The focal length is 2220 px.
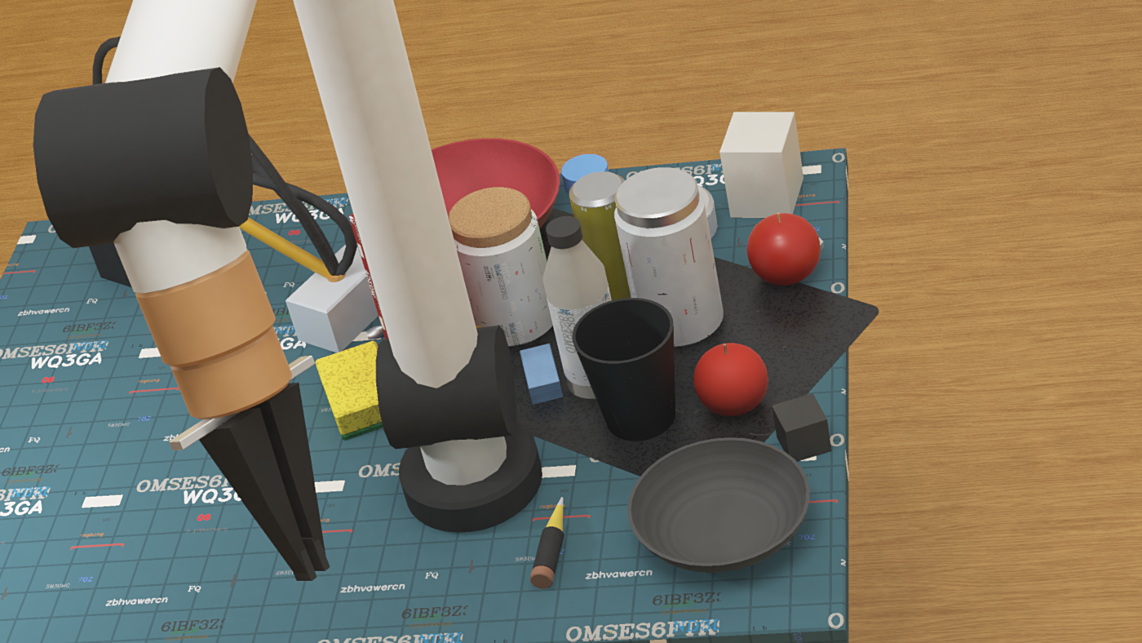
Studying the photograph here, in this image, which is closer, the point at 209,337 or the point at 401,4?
the point at 209,337

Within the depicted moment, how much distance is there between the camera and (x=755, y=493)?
1.86m

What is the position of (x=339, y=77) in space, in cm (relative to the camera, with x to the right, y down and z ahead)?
(-17.2, -18.1, 165.1)

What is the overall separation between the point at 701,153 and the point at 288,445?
2.17 metres

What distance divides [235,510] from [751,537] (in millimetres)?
469

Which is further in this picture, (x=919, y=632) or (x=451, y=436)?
(x=919, y=632)

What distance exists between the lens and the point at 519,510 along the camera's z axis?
1894mm

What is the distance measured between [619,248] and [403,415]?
1.022 feet

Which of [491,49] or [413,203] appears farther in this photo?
[491,49]

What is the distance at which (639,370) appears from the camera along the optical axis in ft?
6.17

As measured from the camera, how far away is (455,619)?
1.81m

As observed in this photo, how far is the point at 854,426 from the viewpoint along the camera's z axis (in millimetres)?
2902

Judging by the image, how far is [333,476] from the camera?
198.1 cm

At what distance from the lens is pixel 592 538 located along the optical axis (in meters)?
1.86

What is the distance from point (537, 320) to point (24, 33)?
236.7 cm

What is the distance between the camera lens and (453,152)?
2272 mm

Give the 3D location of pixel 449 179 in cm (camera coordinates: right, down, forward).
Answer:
(-12.4, -14.6, 227.3)

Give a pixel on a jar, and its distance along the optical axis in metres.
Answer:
[670, 250], 1.960 metres
